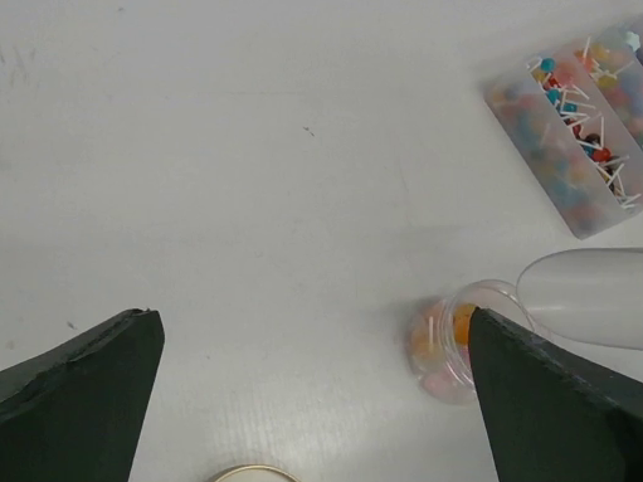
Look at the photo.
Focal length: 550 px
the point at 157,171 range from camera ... 40.1 cm.
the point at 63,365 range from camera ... 9.9 cm.
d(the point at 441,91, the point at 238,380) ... 33.1 cm.
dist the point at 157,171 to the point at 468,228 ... 26.2 cm.
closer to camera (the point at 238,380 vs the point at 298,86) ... The point at 238,380.
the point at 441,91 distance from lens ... 52.4 cm.
